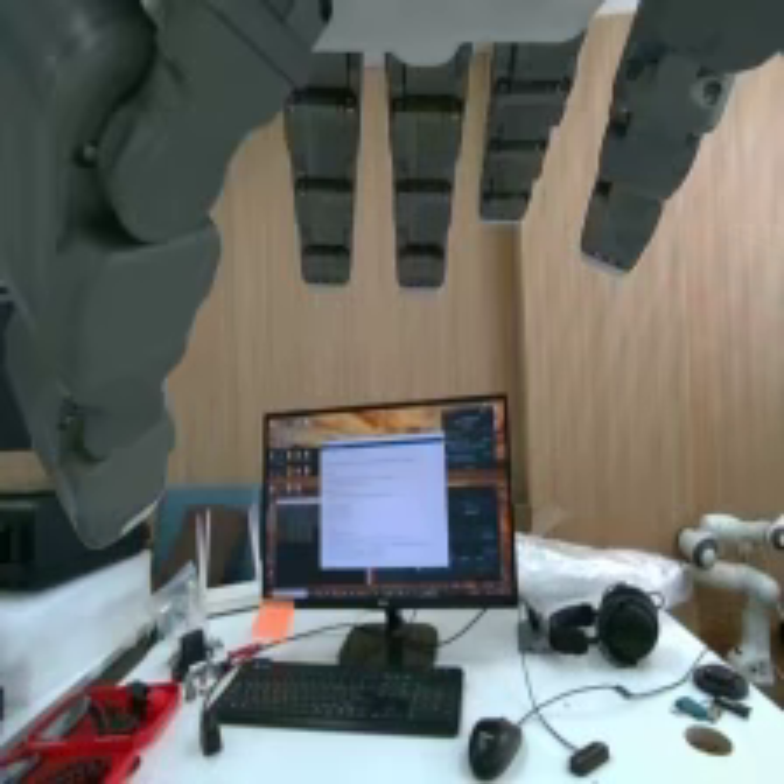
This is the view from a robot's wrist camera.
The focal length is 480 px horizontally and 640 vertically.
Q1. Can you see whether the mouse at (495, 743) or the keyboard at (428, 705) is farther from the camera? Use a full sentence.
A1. Measured from the camera, the farther of the mouse at (495, 743) and the keyboard at (428, 705) is the keyboard.

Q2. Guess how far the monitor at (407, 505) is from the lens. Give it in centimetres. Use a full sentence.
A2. From where the picture was taken, the monitor at (407, 505) is about 99.0 centimeters away.

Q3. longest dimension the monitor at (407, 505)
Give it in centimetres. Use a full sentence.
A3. Taking its longest dimension, the monitor at (407, 505) measures about 52.5 centimeters.

